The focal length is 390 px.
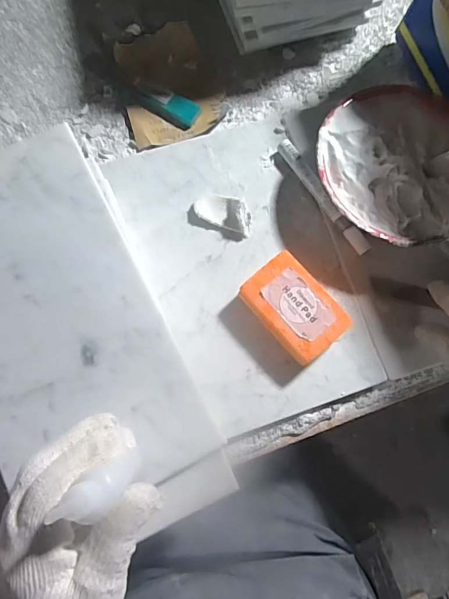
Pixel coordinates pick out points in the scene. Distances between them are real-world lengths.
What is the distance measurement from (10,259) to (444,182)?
0.391 metres

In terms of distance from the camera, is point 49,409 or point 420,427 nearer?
point 49,409

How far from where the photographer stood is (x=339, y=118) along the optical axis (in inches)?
14.99

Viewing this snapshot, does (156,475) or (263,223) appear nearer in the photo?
(156,475)

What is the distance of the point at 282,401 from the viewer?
366 millimetres

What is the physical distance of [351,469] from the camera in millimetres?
1105

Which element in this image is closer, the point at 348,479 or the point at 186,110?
the point at 186,110

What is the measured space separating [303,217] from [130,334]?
216 millimetres

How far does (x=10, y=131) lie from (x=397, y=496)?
47.55 inches

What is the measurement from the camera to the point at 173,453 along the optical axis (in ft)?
0.941

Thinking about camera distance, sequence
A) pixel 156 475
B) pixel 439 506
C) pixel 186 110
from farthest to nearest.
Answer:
pixel 439 506 > pixel 186 110 > pixel 156 475

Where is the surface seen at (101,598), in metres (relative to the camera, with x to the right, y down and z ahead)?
(-0.066, 0.161, 0.212)

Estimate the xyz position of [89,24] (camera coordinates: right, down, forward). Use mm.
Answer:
(-163, -333, 477)

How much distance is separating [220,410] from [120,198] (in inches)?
9.31

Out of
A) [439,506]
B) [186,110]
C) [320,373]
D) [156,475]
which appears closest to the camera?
[156,475]

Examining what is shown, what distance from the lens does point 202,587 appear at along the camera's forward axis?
0.373 m

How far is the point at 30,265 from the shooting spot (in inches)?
12.53

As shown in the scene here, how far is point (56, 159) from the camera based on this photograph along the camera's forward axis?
1.105 ft

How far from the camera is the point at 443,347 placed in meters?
0.361

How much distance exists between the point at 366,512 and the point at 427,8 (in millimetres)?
1115

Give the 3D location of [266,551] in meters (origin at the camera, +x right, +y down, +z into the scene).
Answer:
(0.042, 0.250, 0.391)

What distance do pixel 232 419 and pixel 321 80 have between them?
0.398 m

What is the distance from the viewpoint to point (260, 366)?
37.3cm
